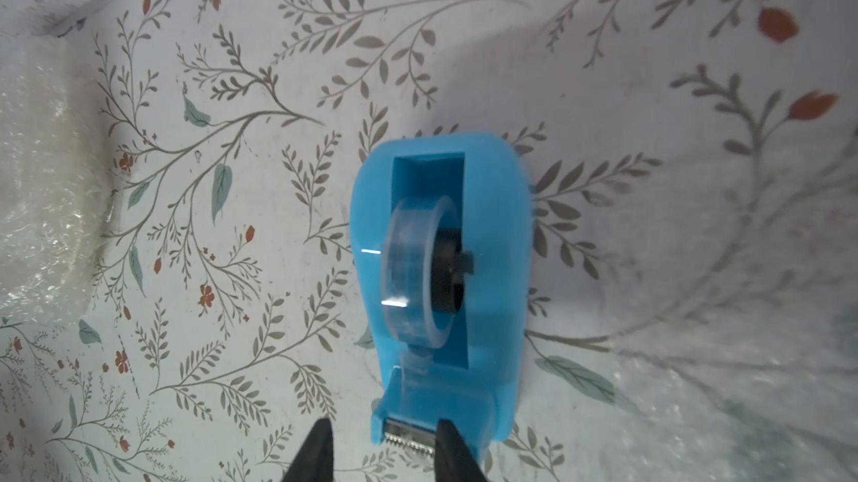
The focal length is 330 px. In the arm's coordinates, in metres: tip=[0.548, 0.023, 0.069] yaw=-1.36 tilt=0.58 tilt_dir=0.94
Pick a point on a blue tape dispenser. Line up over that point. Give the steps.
Blue tape dispenser: at (461, 341)
Going straight down, the gripper lands at: (400, 421)
Error right in the picture ≈ 0.016 m
Error up in the picture ≈ 0.022 m
Picture right, in the arm's axes = (cos(yaw), sin(yaw)) = (cos(-1.36), sin(-1.36)) = (0.209, -0.978)
Picture up, in the arm's axes = (-sin(yaw), cos(yaw)) = (0.978, 0.209)
Move = error right * picture right + error up * picture up = 0.016 * (0.209, -0.978) + 0.022 * (0.978, 0.209) = (0.025, -0.011) m
Target = tip + move = (0.548, 0.023) + (0.025, -0.011) = (0.573, 0.012) m
Length of the move = sqrt(0.025^2 + (-0.011)^2) = 0.027 m
Already lined up (within 0.02 m)? 0.027 >= 0.02, so no
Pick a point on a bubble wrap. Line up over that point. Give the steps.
Bubble wrap: at (12, 176)
Going straight down, the gripper lands at: (400, 421)
Error right in the picture ≈ -0.244 m
Error up in the picture ≈ 0.087 m
Picture right, in the arm's axes = (cos(yaw), sin(yaw)) = (cos(-1.36), sin(-1.36)) = (0.209, -0.978)
Picture up, in the arm's axes = (-sin(yaw), cos(yaw)) = (0.978, 0.209)
Move = error right * picture right + error up * picture up = -0.244 * (0.209, -0.978) + 0.087 * (0.978, 0.209) = (0.034, 0.257) m
Target = tip + move = (0.548, 0.023) + (0.034, 0.257) = (0.582, 0.280) m
Length of the move = sqrt(0.034^2 + 0.257^2) = 0.259 m
Already lined up (within 0.02 m)? 0.259 >= 0.02, so no
